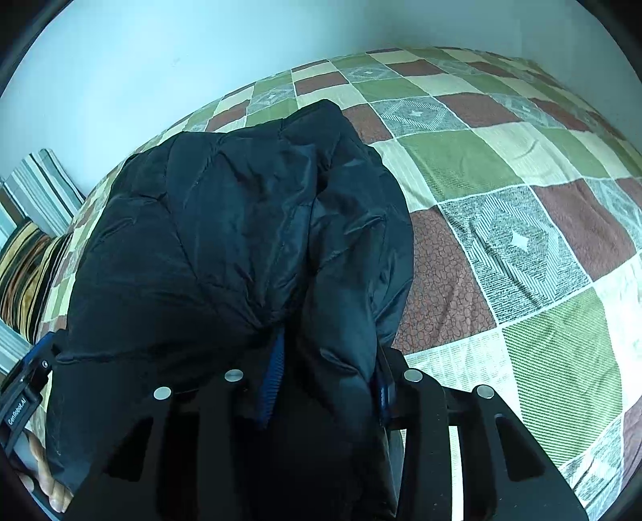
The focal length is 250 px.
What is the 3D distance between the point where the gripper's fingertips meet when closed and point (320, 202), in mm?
72

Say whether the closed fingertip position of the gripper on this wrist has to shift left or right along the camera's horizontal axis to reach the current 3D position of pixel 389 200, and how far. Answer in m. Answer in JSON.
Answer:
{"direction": "right", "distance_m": 0.037}

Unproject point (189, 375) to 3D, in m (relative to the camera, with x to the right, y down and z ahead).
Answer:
(-0.072, 0.057, 0.108)

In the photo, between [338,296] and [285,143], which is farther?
[285,143]

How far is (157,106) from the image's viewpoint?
1.615ft

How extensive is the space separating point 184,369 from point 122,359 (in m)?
0.050

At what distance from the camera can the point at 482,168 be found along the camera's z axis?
0.177 m

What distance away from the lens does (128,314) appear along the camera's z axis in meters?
0.108

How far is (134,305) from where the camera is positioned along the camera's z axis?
10.9cm

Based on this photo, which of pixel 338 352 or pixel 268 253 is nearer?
pixel 338 352

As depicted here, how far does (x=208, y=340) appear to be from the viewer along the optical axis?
0.386ft

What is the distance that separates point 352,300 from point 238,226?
7.6cm

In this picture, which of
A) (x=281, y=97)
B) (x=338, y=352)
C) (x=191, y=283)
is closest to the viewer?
(x=338, y=352)

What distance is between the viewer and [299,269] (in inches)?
4.80

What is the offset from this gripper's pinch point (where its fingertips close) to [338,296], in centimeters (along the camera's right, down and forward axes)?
(0.4, -2.5, -3.0)

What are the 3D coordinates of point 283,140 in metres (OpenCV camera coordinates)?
(-0.029, -0.088, 0.151)

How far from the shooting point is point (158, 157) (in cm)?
14.9

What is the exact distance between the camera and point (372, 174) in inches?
5.51

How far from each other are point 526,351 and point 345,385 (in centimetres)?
10.9

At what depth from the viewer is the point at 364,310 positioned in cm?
9.7

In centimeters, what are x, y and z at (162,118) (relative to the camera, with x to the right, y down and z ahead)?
(-50.4, -46.5, 53.2)

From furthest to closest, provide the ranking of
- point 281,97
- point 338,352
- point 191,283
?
point 281,97, point 191,283, point 338,352

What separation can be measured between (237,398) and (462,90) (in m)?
0.444

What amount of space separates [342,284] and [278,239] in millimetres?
42

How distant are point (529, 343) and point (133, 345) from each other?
0.761 feet

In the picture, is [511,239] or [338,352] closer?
[338,352]

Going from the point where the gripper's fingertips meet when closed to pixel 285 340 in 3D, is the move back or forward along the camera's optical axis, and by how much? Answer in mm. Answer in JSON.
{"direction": "back", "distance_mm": 25}
